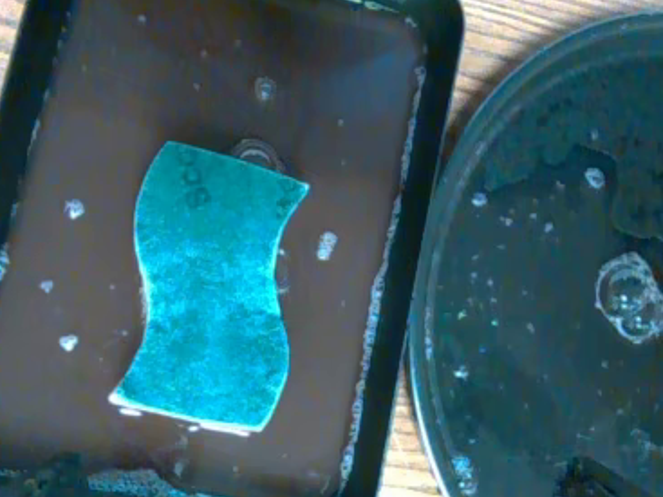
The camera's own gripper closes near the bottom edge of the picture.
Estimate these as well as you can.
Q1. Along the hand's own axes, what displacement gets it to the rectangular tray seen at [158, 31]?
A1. left by 79 mm, up by 56 mm, forward by 230 mm

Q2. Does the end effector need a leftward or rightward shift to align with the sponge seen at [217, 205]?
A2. left

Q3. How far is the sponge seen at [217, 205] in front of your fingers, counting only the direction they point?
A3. 172 mm

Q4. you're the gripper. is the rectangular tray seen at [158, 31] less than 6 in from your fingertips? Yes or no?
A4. no

